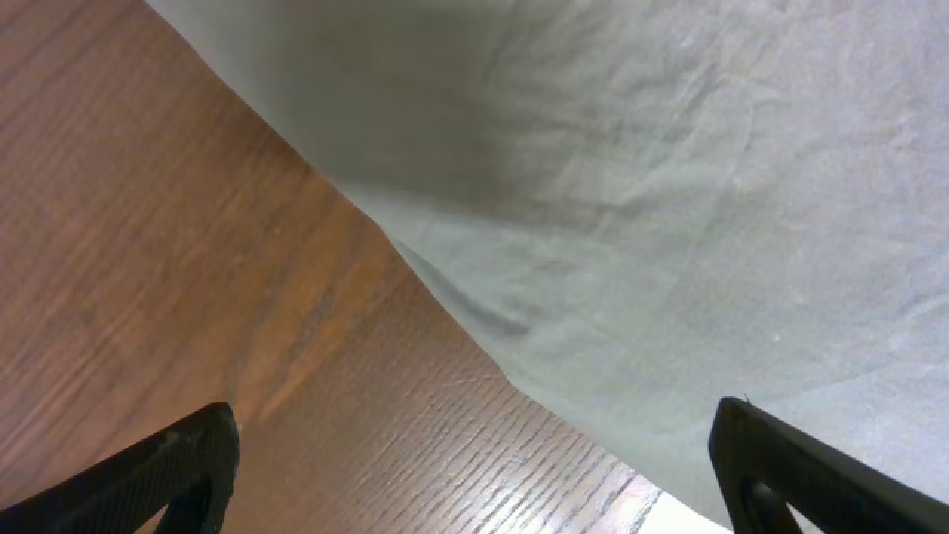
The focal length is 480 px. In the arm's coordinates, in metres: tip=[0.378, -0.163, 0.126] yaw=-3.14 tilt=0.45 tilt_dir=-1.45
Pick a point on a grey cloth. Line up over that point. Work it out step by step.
Grey cloth: at (644, 171)
Going straight down, the gripper lands at: (485, 354)
Error right in the image ≈ 0.061 m
Error up in the image ≈ 0.073 m
Image right, in the arm's axes = (cos(yaw), sin(yaw)) = (cos(-3.14), sin(-3.14)) = (-1.000, -0.002)
Image up, in the arm's axes = (-sin(yaw), cos(yaw)) = (0.002, -1.000)
Move = error right · image right + error up · image up = 0.061 · (-1.000, -0.002) + 0.073 · (0.002, -1.000) = (-0.061, -0.073) m
Goal = tip + move = (0.378, -0.163) + (-0.061, -0.073) = (0.317, -0.236) m
Distance to move = √((-0.061)² + (-0.073)²) = 0.095 m
Lined up before moving (within 0.02 m)? 0.095 ≥ 0.02, so no
